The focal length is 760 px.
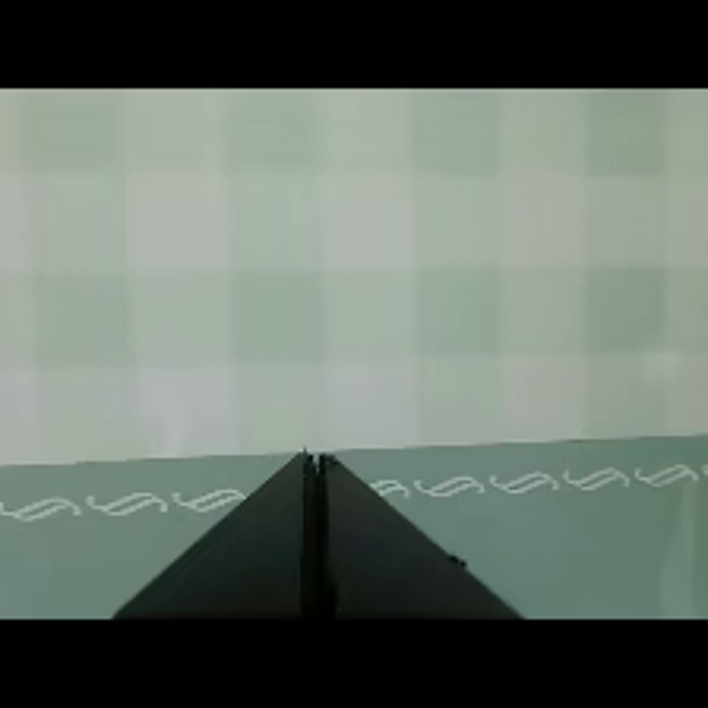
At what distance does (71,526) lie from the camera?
0.312m

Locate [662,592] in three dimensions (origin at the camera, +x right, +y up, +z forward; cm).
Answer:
(15.5, -10.6, 35.4)

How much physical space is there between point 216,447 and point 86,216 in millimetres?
106

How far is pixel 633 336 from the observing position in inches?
13.33

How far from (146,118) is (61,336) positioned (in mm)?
93

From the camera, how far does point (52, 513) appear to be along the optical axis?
0.310m

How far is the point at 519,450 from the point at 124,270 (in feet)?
0.609

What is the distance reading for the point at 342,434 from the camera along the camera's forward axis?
325 millimetres

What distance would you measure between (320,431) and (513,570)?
110 mm

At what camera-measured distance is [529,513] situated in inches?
13.41

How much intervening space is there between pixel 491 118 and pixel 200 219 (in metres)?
0.129

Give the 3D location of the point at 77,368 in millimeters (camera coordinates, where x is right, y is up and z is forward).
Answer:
(-102, -1, 306)

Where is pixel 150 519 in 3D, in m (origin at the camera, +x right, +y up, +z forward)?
(-0.075, -0.064, 0.316)

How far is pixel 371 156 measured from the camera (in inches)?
12.37

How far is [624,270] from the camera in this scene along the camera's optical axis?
0.335 m

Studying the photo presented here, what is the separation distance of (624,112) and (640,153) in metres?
0.019

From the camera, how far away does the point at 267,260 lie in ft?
1.026

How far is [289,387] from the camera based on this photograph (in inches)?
12.58
